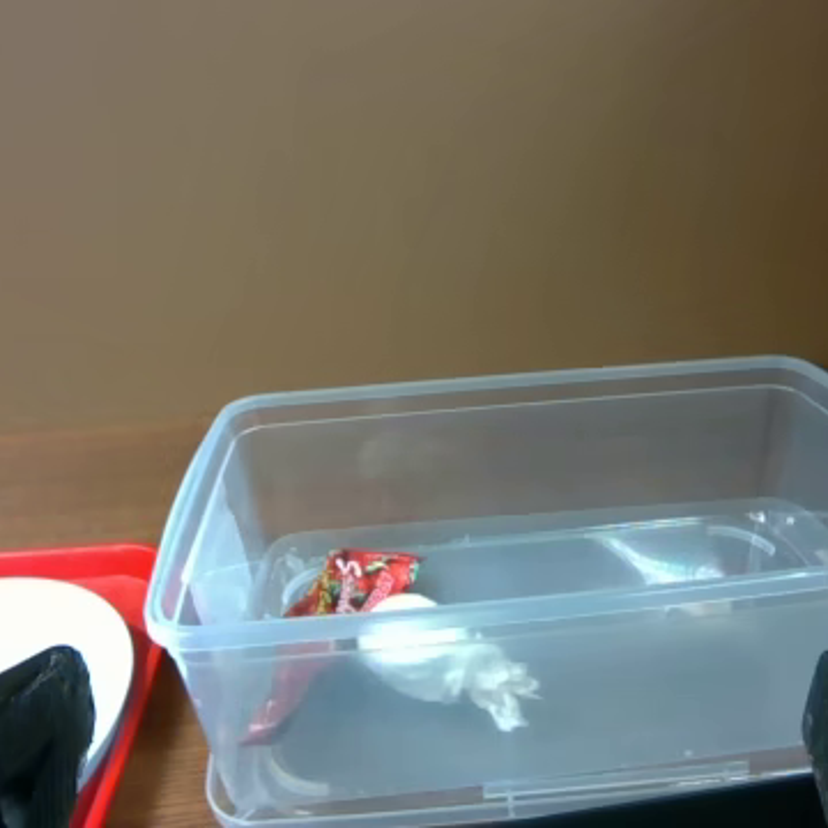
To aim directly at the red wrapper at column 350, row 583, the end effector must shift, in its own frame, down.
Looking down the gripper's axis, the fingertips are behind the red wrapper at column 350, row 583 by 24 cm.
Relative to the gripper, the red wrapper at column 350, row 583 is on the left.
